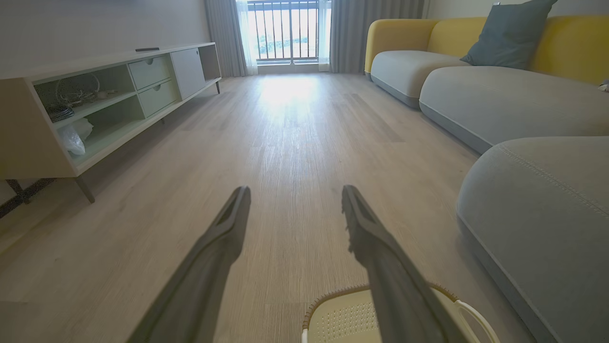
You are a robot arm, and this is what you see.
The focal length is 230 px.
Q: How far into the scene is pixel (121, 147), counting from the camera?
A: Approx. 53.9 in
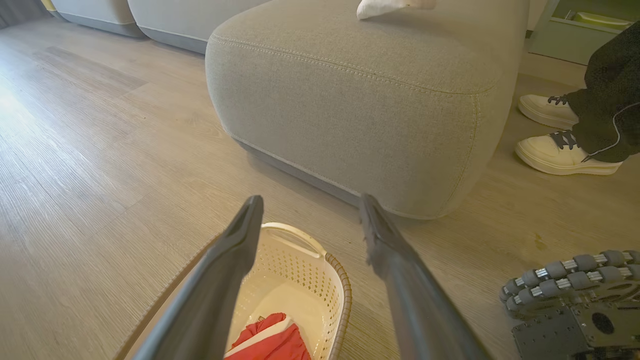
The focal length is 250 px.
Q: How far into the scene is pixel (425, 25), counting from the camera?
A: Approx. 14.6 in
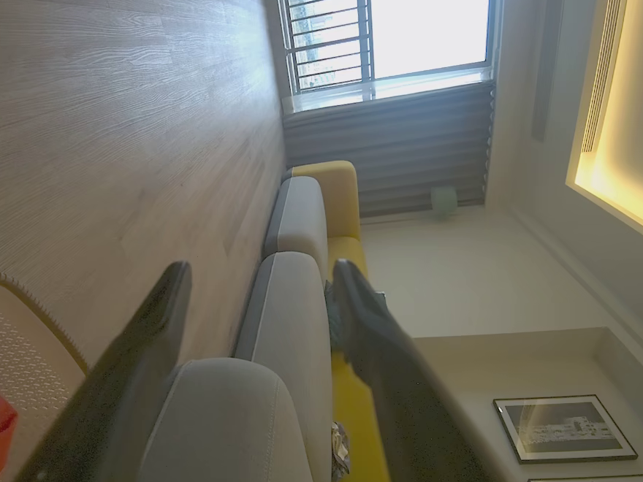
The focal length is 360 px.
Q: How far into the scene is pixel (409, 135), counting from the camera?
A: Approx. 140.2 in
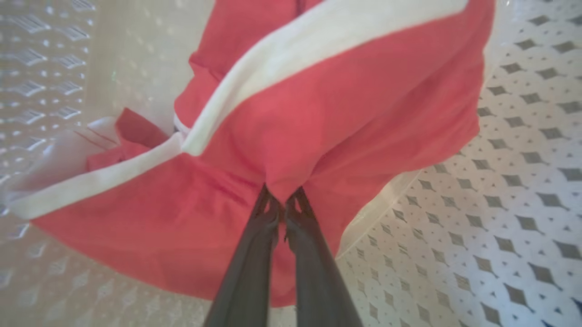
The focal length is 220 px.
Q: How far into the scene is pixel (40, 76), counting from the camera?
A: Approx. 3.2 in
